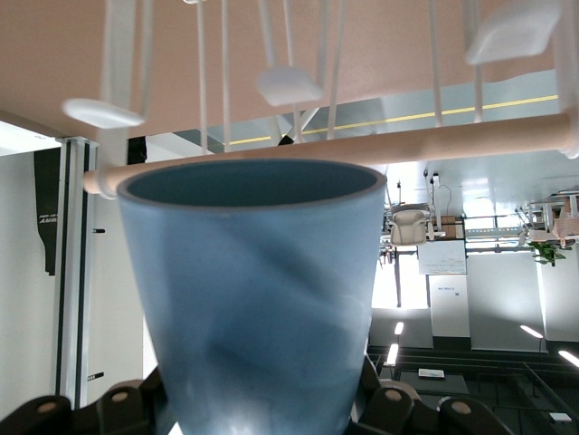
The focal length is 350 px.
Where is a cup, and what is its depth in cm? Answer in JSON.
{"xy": [254, 299], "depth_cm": 9.1}
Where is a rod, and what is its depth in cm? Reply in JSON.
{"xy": [362, 146], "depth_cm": 14.8}
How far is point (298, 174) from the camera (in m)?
0.142
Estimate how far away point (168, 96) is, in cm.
45.4
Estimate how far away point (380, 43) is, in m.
0.355
